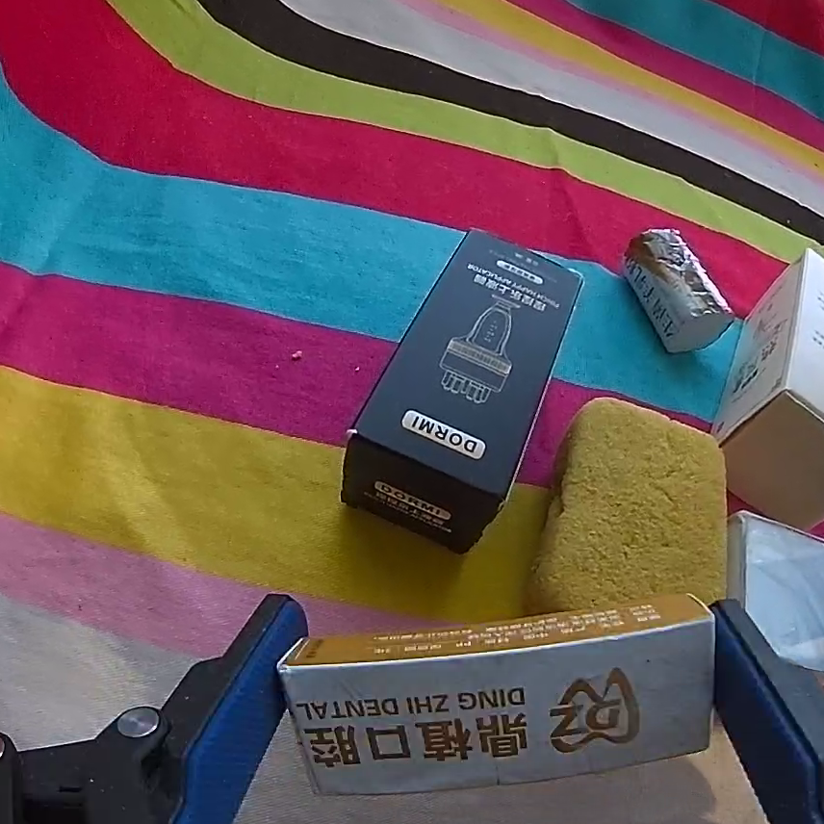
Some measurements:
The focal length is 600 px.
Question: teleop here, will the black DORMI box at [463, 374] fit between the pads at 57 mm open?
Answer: Yes

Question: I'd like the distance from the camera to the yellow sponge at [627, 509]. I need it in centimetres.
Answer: 14.9 cm.

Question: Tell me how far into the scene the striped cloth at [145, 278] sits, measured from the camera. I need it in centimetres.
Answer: It's 17.4 cm away.

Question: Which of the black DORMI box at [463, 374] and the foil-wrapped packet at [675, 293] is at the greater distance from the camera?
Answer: The foil-wrapped packet is further.

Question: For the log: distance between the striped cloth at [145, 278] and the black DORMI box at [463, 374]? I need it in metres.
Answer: It's about 0.124 m.

